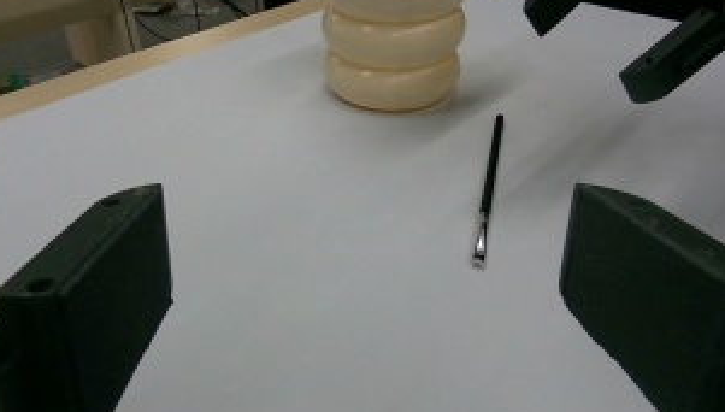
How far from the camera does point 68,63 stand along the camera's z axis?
1.916 meters

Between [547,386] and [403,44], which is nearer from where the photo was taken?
[547,386]

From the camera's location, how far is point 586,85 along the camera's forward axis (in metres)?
0.432

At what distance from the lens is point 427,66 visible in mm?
358

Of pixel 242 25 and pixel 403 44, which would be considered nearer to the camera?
pixel 403 44

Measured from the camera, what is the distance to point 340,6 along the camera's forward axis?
0.342 meters

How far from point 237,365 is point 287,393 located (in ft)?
0.082

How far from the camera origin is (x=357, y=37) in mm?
347

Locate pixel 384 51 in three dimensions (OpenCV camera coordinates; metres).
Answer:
(0.014, -0.103, 0.346)

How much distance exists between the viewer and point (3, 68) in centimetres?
185.4

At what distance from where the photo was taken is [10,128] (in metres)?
0.357

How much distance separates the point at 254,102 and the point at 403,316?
0.227 metres

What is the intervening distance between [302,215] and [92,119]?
0.196 m

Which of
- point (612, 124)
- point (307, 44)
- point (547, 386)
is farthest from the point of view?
point (307, 44)

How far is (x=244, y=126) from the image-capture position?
0.368 metres

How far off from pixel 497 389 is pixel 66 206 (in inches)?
9.73

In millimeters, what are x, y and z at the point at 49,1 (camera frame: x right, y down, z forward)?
(-1012, -661, 1578)
